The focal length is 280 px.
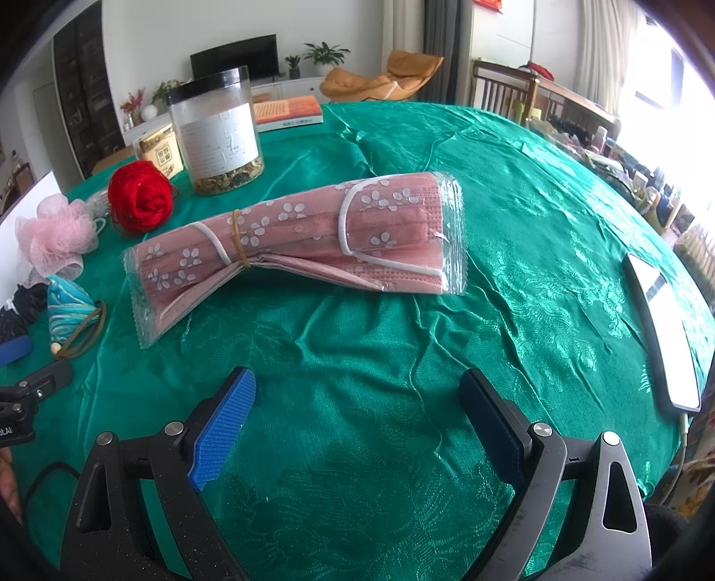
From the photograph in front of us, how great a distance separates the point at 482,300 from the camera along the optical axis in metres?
0.15

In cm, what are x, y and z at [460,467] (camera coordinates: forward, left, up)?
(9.3, -4.5, -7.1)

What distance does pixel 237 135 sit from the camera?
0.21 metres

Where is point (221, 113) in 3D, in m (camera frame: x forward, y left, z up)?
(0.185, 0.119, 0.166)

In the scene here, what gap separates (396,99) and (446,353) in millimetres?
2071

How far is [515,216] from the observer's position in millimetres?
205

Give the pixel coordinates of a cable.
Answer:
(683, 435)

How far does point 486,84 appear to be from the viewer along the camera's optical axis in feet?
5.00

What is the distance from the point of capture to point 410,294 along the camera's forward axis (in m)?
0.15

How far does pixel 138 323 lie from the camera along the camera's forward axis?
13.3 cm

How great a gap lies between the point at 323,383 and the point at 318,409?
1.3 cm

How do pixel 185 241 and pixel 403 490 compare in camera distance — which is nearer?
pixel 403 490

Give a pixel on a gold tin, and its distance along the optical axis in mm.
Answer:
(161, 150), 252 mm

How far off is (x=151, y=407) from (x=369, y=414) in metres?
0.11

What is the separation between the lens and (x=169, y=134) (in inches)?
9.93

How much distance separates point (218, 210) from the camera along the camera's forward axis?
0.725 feet

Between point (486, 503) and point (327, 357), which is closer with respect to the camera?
point (486, 503)

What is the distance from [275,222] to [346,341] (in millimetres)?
68

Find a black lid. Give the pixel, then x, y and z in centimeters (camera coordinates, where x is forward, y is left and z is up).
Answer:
[208, 84], at (16.0, 12.6, 18.6)

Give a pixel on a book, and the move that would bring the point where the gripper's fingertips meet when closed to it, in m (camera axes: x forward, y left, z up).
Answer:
(286, 112), offset (0.262, 0.118, 0.361)

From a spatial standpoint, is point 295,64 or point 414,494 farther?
point 295,64
